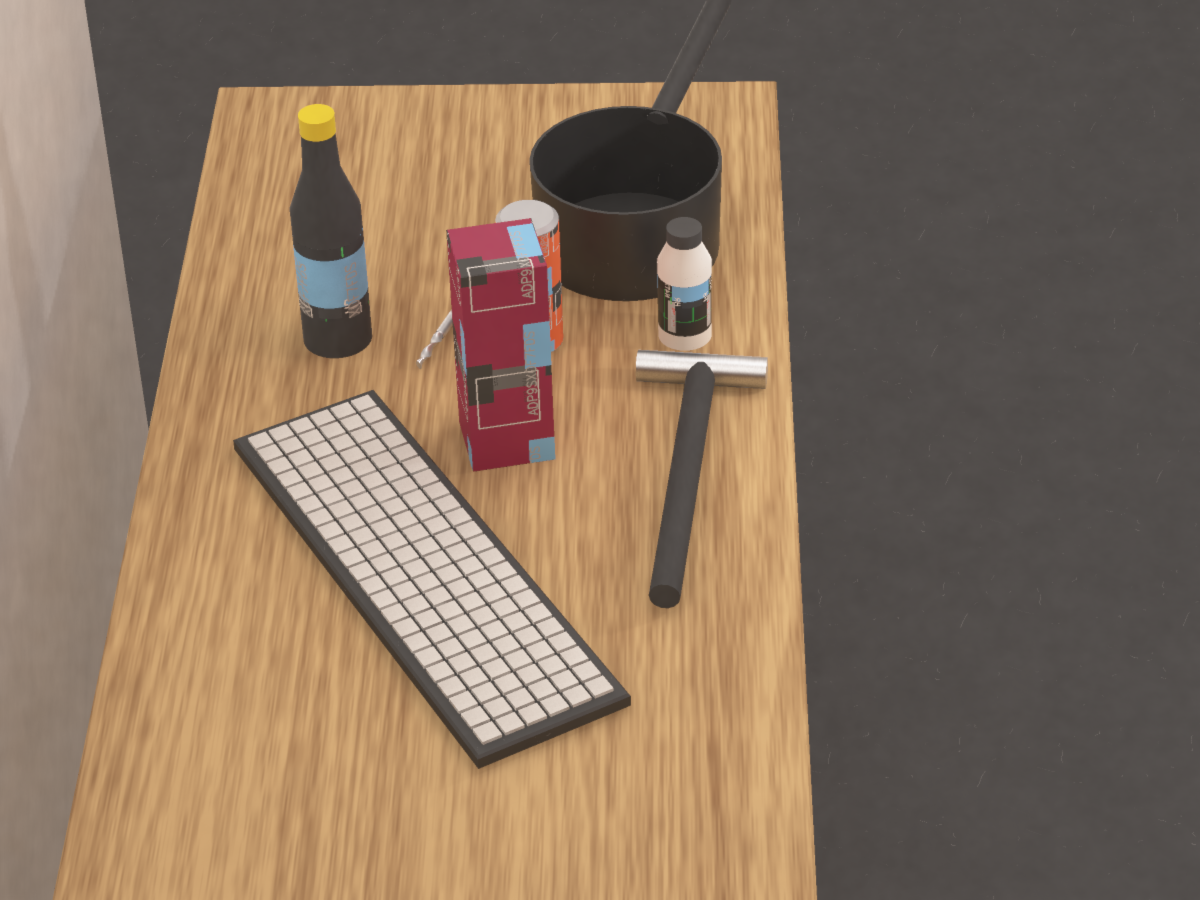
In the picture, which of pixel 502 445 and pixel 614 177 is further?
pixel 614 177

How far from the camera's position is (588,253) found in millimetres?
2703

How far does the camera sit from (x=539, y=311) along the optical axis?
96.95 inches

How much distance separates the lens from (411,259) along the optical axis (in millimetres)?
2785

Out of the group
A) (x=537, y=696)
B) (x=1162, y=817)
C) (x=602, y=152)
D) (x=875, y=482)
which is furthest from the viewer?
(x=875, y=482)

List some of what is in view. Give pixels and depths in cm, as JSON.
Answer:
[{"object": "keyboard", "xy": [431, 579], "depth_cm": 242.5}, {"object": "box", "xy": [502, 343], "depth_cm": 247.5}]

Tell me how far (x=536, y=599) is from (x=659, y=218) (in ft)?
1.404

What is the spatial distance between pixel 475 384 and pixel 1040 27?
2.195 m

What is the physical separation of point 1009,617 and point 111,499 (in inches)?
41.45

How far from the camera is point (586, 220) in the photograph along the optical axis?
2.680m

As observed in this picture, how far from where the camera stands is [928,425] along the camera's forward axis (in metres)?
3.787

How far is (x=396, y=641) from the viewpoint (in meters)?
2.376

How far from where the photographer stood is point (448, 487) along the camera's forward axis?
251.6 centimetres

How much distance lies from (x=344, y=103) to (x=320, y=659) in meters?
0.781

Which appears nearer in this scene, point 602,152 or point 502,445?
point 502,445

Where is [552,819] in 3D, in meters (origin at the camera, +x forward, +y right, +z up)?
(2.246, -0.034, -0.268)

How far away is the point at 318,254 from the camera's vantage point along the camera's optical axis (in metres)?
2.606

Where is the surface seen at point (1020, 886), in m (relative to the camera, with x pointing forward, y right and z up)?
(3.201, 0.434, -0.451)
